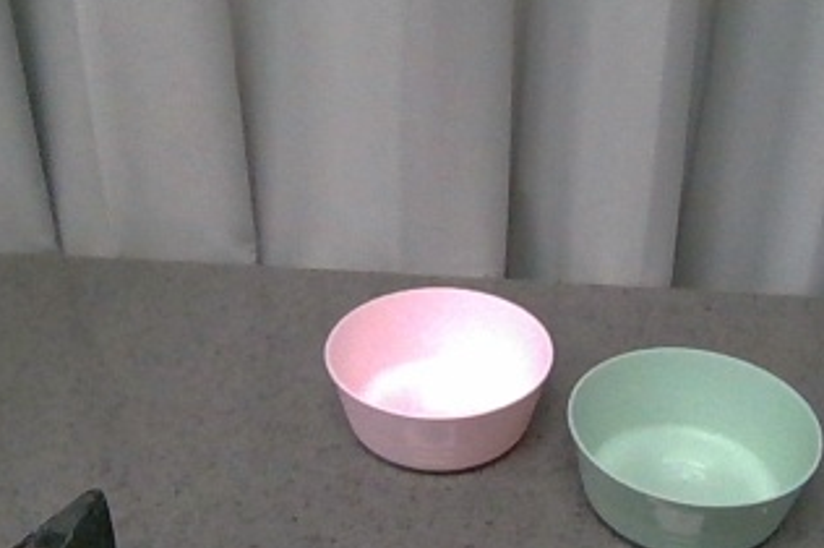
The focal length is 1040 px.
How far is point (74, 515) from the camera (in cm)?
9.4
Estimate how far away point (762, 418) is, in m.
0.517
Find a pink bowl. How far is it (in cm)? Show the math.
Pixel: (436, 366)
Edge pixels: (332, 379), (543, 379)
Span in the image = 543 - 332 = 211 px
Real span ≈ 11.2 cm
Distance = focal length × real span / span in the image = 1040 × 11.2 / 211 = 55.2 cm
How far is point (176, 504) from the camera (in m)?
0.508
